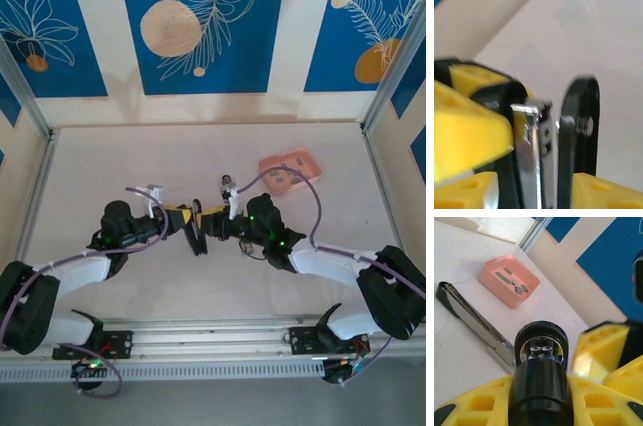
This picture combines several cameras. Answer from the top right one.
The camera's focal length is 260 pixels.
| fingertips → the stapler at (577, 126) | 3 centimetres. |
